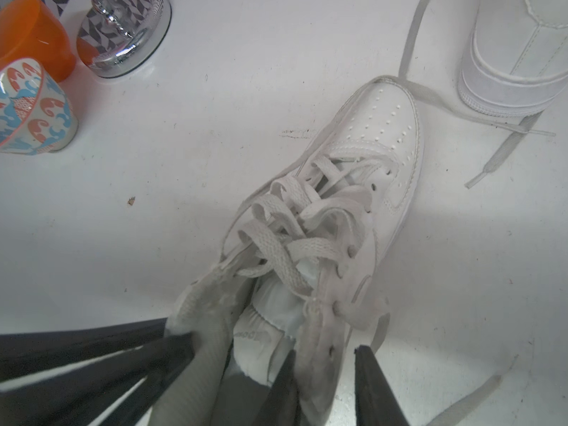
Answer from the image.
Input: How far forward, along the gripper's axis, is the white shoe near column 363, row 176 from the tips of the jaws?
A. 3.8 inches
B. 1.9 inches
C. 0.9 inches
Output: A. 3.8 inches
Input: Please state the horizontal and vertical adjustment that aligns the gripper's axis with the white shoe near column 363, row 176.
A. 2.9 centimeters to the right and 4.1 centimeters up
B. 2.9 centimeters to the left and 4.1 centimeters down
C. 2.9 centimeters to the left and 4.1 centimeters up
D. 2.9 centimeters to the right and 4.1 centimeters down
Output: A. 2.9 centimeters to the right and 4.1 centimeters up
